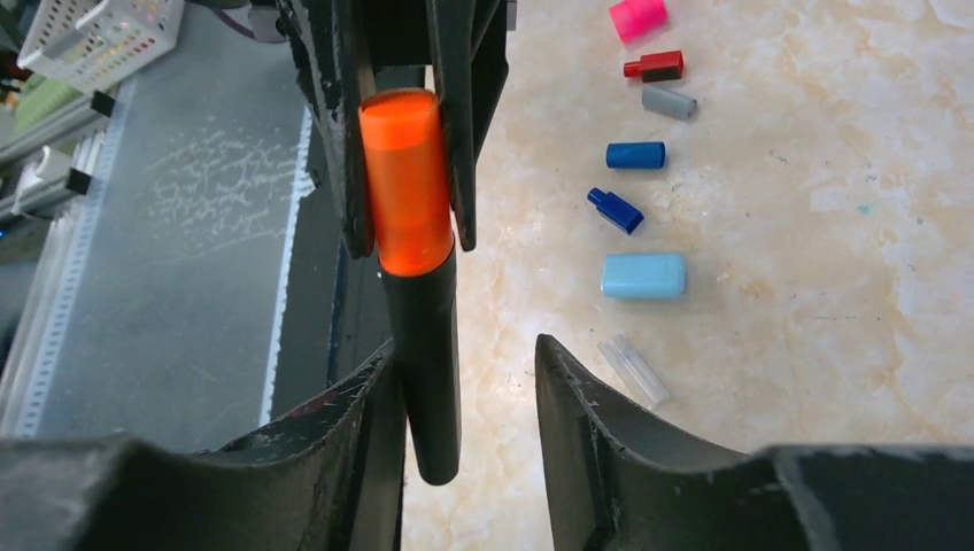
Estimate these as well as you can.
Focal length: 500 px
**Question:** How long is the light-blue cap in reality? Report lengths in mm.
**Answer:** 41 mm

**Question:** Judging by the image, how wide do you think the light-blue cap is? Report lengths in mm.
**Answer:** 23 mm

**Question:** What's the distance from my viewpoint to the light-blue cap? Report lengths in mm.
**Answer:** 254 mm

